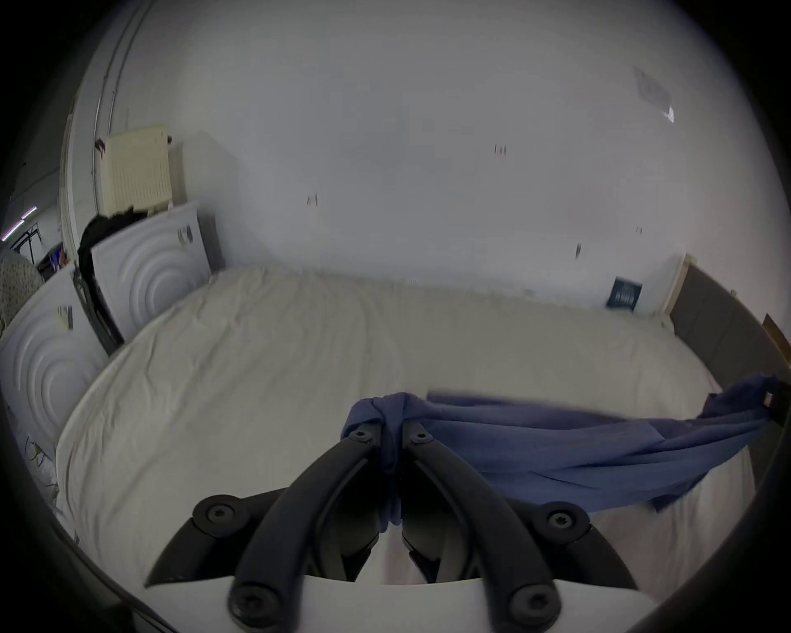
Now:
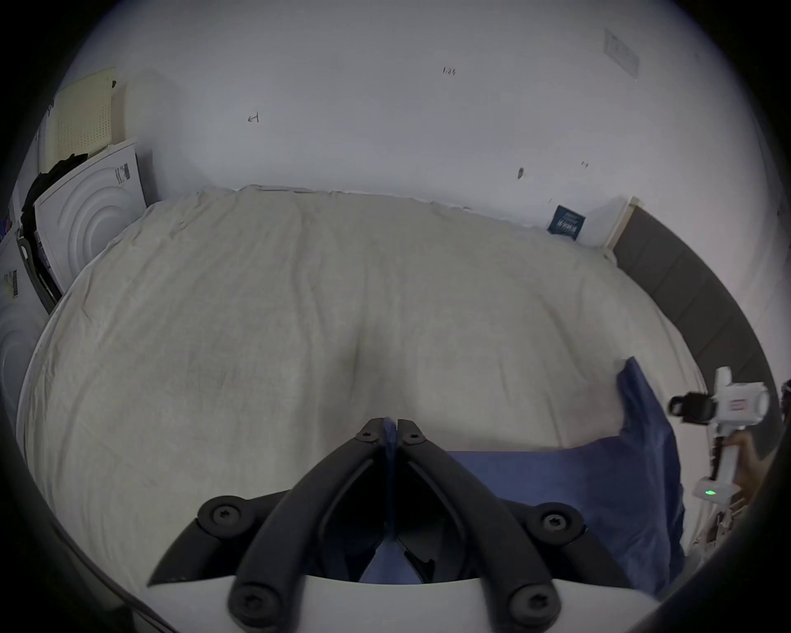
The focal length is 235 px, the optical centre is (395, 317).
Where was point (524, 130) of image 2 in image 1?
[578, 204]
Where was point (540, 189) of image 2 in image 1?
[597, 264]
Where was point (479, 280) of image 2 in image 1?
[533, 398]
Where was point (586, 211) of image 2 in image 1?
[643, 278]
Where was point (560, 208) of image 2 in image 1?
[617, 280]
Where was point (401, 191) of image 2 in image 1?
[460, 278]
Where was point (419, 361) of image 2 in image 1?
hidden
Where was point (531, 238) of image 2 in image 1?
[588, 324]
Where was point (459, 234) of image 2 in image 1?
[517, 336]
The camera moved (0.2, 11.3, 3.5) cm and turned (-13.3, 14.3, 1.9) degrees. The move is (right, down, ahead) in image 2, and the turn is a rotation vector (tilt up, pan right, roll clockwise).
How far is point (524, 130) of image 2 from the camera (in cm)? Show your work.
In image 1: (578, 204)
Lens distortion: too large to triangulate
Estimated depth: about 56.0 cm
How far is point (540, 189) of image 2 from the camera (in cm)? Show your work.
In image 1: (597, 264)
Lens distortion: too large to triangulate
Estimated depth: about 71.0 cm
